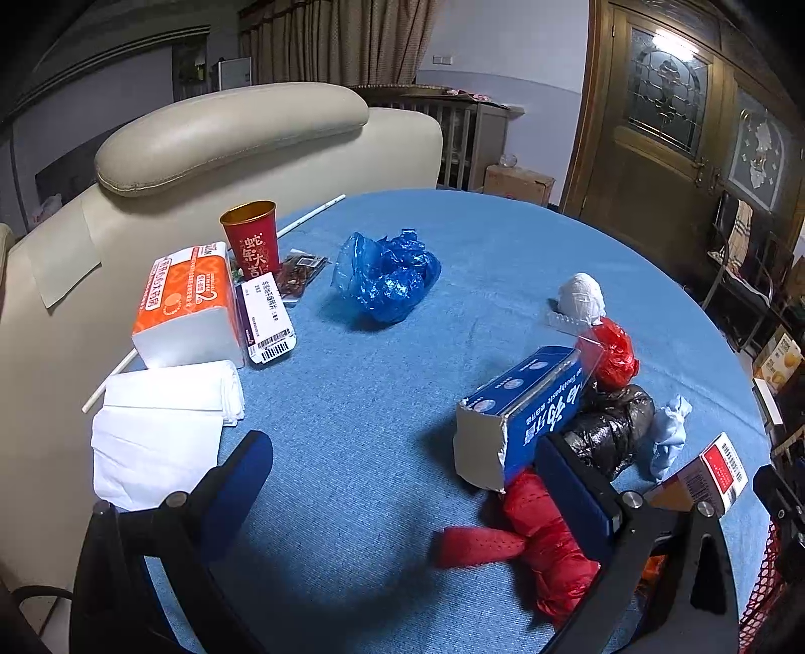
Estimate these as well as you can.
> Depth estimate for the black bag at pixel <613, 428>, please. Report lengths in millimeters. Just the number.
166
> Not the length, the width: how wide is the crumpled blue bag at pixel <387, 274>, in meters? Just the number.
0.089
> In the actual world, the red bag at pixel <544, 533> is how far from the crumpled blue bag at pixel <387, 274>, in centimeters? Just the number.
23.3
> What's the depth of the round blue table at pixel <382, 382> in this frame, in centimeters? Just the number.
24.7
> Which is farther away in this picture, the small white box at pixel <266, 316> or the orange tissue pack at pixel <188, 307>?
small white box
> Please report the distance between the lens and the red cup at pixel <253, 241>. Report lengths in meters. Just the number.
0.307
